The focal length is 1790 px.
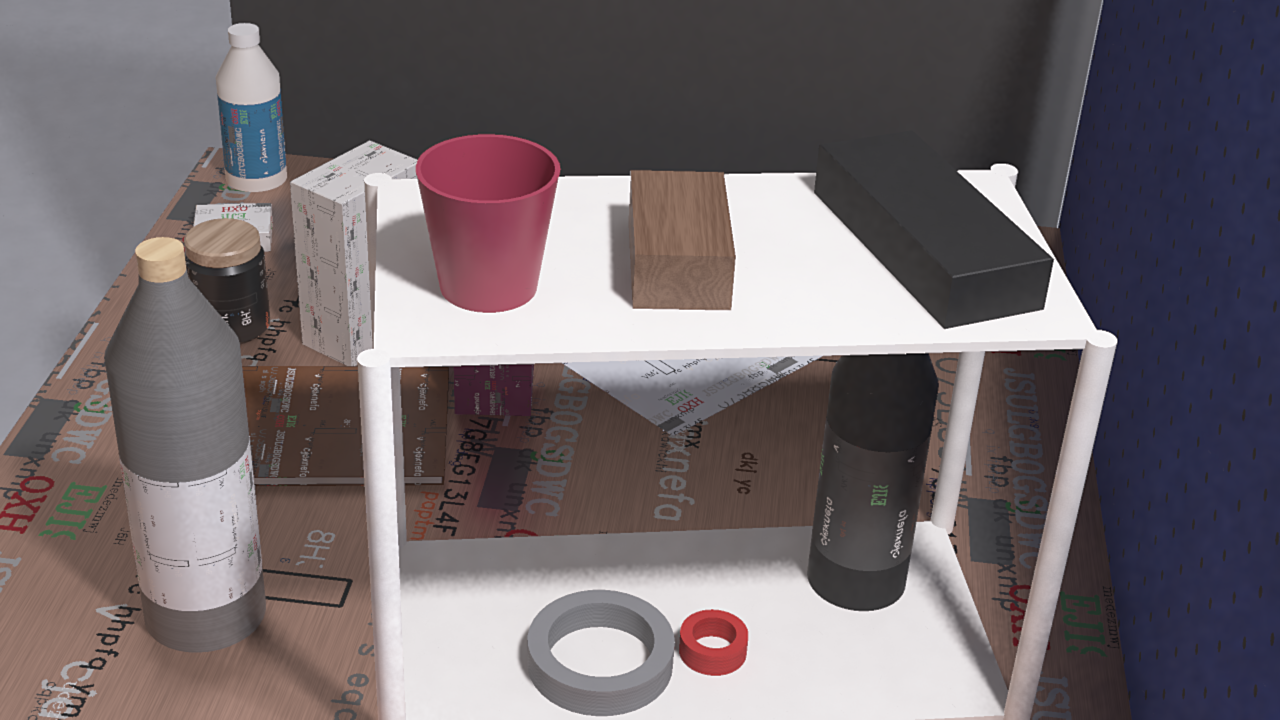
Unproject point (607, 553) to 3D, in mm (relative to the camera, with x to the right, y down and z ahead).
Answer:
(-25, 150, 1387)

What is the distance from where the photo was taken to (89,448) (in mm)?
1479

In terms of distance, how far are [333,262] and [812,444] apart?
0.439 meters

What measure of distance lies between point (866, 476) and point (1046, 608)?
0.522 feet

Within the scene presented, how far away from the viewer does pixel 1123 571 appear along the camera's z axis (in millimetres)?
1353

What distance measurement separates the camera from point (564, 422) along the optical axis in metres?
1.537

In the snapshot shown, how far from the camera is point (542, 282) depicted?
43.67 inches

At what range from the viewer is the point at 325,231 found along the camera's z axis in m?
1.525

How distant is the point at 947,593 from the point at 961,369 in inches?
6.77

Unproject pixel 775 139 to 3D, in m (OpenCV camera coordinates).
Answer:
(0.151, -0.245, 1.991)

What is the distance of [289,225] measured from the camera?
179.2 centimetres

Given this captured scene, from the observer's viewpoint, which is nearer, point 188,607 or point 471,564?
point 188,607

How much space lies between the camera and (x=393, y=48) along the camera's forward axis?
198.5cm

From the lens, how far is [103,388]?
155.0cm

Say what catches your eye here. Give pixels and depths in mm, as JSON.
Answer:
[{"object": "cup", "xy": [488, 234], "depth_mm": 1037}]

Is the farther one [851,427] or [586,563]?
[586,563]

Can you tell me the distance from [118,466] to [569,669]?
45.2 cm

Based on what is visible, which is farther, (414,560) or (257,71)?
(257,71)
